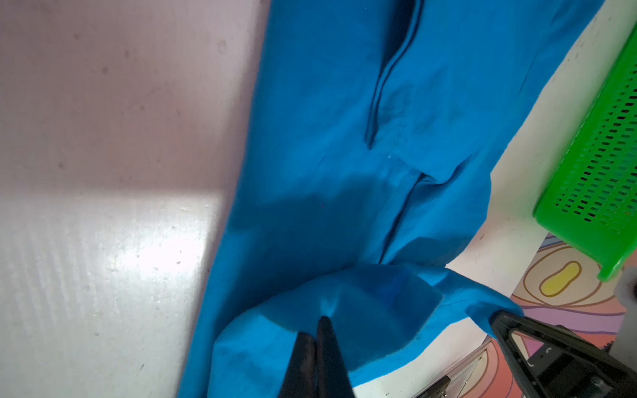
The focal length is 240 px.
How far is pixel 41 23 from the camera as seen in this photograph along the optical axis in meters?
0.062

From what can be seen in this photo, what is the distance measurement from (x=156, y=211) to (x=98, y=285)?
0.037m

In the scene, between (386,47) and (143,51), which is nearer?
(143,51)

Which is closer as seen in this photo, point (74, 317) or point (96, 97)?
point (96, 97)

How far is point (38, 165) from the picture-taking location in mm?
72

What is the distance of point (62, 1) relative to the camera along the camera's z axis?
2.44 inches

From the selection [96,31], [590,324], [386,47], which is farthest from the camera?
[590,324]

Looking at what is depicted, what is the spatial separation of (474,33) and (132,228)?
0.598 ft

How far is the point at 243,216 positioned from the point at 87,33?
75mm

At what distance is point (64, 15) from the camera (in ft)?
0.207

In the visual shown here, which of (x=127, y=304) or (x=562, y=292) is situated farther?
(x=562, y=292)

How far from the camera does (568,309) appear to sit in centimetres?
52.2

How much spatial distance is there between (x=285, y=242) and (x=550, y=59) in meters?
0.230

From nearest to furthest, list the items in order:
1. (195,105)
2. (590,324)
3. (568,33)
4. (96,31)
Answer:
(96,31) < (195,105) < (568,33) < (590,324)

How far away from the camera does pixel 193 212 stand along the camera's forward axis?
0.339 ft

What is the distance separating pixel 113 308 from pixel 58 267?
0.027m

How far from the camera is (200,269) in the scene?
0.381ft

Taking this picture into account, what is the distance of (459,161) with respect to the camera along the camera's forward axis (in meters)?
0.158

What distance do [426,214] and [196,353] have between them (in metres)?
0.167

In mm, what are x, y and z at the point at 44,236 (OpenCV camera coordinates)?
(-94, 12, 80)

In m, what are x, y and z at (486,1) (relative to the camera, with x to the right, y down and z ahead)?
(0.083, -0.092, 0.119)

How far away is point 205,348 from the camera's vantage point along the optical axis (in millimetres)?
131

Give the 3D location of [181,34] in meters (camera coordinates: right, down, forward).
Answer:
(-0.045, -0.051, 0.077)
